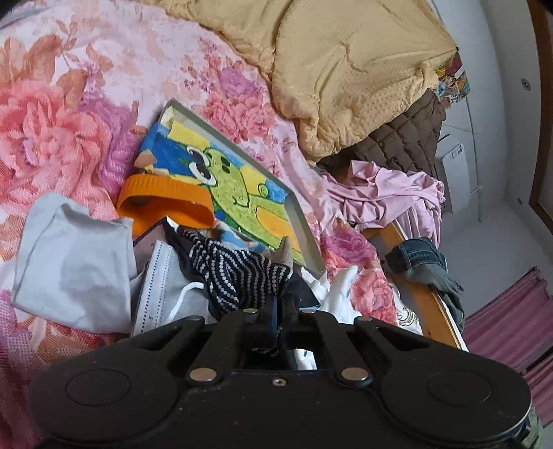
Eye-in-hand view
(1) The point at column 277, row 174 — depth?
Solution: 666 mm
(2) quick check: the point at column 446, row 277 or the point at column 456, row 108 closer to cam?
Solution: the point at column 446, row 277
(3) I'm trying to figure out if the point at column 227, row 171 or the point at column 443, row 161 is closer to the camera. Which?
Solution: the point at column 227, row 171
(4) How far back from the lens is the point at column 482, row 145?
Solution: 1659 mm
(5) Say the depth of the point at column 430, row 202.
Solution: 813 mm
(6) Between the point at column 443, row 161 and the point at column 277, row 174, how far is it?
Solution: 1484 mm
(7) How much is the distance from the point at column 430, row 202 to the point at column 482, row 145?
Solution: 1670 mm
